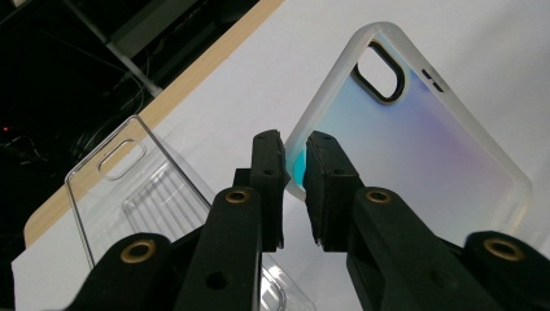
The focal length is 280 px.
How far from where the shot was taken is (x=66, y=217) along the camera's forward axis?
0.37 meters

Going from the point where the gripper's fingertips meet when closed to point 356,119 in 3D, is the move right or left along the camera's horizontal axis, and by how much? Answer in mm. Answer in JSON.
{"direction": "right", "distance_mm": 21}

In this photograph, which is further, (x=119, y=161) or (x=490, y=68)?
(x=119, y=161)

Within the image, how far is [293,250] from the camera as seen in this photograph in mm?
234

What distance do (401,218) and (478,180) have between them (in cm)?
11.7

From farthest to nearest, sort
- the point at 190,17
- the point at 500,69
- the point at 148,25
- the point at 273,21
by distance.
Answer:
the point at 190,17, the point at 148,25, the point at 273,21, the point at 500,69

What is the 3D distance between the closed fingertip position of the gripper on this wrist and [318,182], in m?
0.03

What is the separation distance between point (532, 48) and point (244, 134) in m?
0.28

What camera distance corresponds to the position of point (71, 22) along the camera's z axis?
1.43 metres

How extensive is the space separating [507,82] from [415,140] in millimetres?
192

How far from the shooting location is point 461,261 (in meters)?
0.06

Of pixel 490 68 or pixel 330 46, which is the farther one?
pixel 330 46

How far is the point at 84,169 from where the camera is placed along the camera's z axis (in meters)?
0.30

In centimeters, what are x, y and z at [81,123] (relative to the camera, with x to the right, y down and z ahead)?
(-111.0, -18.4, 160.2)

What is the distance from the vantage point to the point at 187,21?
6.632ft

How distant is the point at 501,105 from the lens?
0.23 metres

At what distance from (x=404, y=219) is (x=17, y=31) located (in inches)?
42.14

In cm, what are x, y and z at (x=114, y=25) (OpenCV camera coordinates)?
(-84.2, -68.8, 147.0)

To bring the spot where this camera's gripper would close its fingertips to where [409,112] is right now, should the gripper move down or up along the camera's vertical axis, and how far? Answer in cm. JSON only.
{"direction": "up", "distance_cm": 1.9}

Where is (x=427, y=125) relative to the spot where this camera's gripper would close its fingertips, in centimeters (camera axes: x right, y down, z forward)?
(5.5, -1.5, 0.7)

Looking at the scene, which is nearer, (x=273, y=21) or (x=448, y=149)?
(x=448, y=149)

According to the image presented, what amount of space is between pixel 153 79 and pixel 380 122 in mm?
1890

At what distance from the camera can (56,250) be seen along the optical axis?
342mm

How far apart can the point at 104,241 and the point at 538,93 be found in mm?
445

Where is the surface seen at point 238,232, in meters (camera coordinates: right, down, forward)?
(-0.008, 0.017, 0.063)

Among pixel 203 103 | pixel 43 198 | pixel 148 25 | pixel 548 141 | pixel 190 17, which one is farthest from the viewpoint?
pixel 190 17

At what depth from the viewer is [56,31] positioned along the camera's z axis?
1394 millimetres
